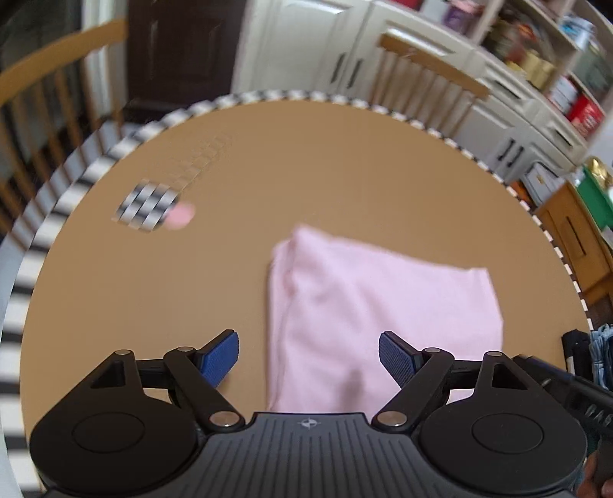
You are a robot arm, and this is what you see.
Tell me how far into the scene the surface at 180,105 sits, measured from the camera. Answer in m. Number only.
1.643
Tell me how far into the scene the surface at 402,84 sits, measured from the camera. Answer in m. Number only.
0.913
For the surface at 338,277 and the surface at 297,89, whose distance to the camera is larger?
surface at 297,89
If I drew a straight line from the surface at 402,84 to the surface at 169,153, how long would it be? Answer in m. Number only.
0.983
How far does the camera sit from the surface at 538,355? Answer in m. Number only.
0.301
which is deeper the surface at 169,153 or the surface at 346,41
surface at 346,41
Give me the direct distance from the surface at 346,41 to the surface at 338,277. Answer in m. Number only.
1.076
